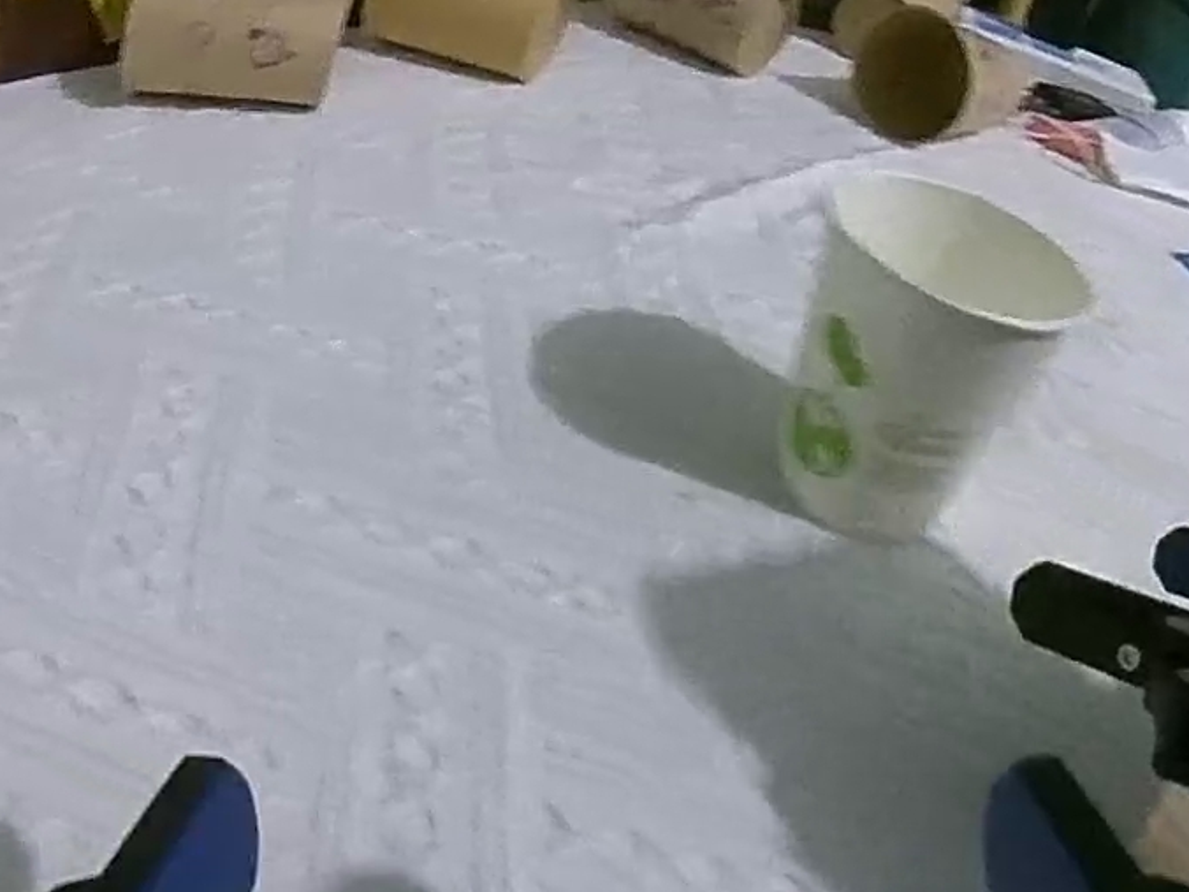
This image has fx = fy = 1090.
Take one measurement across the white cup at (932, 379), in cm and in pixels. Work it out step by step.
Real size ~ 5.4 cm
Opposite edges: (816, 295), (996, 425)
Size in the image = sqrt((996 - 816)**2 + (425 - 295)**2) = 222 px
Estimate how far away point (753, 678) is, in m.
0.247
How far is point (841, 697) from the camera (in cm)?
24.8
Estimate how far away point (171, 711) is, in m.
0.203
